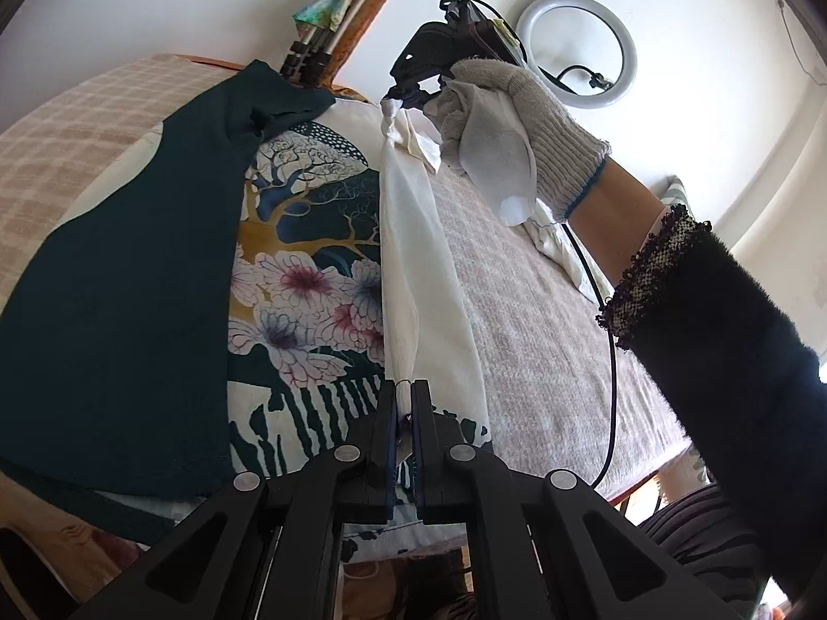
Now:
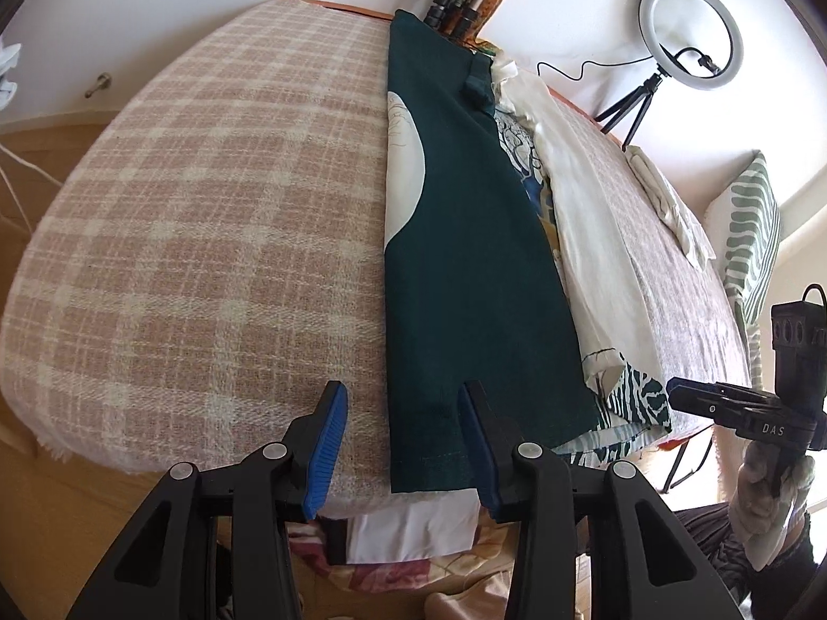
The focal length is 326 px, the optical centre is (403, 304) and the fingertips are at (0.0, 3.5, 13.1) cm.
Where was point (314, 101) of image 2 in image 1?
[94, 135]
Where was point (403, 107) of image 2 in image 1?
[157, 132]
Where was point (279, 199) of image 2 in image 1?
[17, 210]
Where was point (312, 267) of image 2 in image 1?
[5, 258]
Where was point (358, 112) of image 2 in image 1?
[121, 141]
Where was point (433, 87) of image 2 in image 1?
[208, 114]
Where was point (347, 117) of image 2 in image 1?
[108, 146]
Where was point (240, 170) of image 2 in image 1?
[13, 190]
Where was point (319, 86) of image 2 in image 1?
[111, 123]
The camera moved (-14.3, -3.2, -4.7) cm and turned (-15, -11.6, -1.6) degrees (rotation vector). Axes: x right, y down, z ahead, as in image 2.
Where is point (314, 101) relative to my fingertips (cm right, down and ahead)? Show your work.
Match in image 1: (94, 135)
Lens distortion: too large to triangulate
Depth by eye ≈ 18.8 cm
Right of the camera ≈ -6.2 cm
Down from the camera ≈ -14.1 cm
Offset = (right, down, depth) - fingertips = (-6.2, -14.1, 18.8) - (0.0, 3.5, 13.1) = (-6.2, -17.6, 5.7) cm
Would the fingertips close on that exact spot? no
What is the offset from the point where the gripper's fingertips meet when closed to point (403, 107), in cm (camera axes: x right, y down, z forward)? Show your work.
Match in image 1: (157, 132)
Lens distortion: too large to triangulate
Depth by eye ≈ 20.8 cm
Right of the camera ≈ 0.0 cm
Down from the camera ≈ -14.5 cm
Offset = (right, down, depth) - fingertips = (0.0, -14.5, 20.8) - (0.0, 3.5, 13.1) = (0.0, -18.0, 7.7) cm
Would the fingertips close on that exact spot? no
